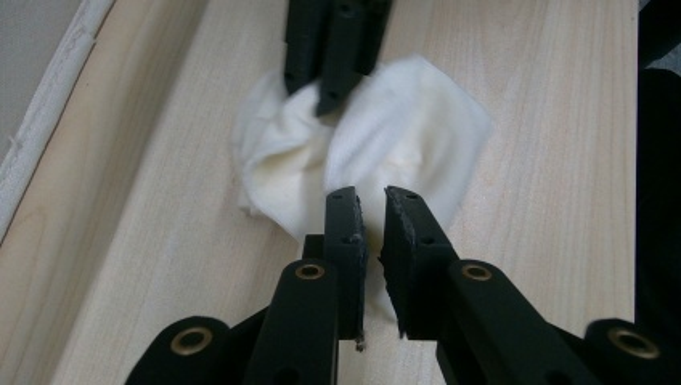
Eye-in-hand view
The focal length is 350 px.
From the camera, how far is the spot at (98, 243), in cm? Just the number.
12.9
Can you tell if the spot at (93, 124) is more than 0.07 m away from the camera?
yes
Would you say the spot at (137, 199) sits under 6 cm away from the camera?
no
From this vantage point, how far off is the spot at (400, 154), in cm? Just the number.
11.1
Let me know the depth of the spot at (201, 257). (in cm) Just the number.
13.1
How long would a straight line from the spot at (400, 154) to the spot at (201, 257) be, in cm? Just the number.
8.3
